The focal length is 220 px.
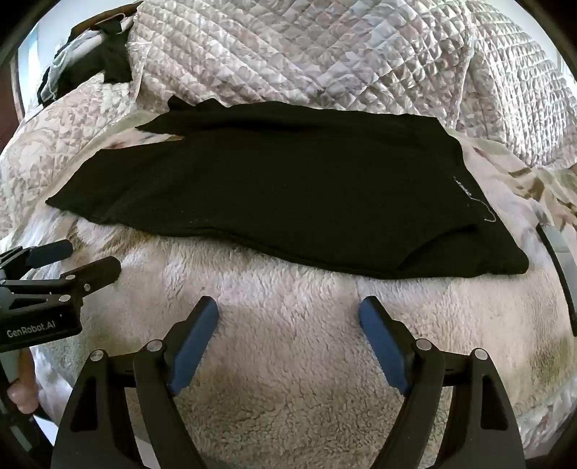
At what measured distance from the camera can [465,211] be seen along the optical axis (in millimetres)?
152

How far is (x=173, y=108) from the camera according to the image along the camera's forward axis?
0.404m

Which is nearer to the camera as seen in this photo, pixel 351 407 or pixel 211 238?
pixel 351 407

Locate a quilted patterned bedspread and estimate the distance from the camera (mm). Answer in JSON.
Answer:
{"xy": [325, 54], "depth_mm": 317}

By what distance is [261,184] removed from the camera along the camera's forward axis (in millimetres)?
173

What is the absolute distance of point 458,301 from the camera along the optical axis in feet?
0.352

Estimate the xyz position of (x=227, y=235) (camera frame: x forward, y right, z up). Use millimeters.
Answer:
(133, -37, 4)

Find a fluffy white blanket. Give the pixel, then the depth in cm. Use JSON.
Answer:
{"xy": [289, 325], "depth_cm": 10.8}

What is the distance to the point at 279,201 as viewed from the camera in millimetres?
157

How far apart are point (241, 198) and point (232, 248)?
4.0 cm

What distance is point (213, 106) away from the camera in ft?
1.249

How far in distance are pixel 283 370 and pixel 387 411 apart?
0.056 metres

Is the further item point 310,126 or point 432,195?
point 310,126

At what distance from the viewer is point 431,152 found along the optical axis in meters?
0.226

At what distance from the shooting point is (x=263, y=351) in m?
0.099

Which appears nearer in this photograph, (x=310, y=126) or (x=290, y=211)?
(x=290, y=211)

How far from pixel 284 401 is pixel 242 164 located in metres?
0.190

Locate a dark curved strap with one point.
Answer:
(562,274)

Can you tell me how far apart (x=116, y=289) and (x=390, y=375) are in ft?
0.547

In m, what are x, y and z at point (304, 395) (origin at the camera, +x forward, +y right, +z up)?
(0.084, 0.008, -0.070)
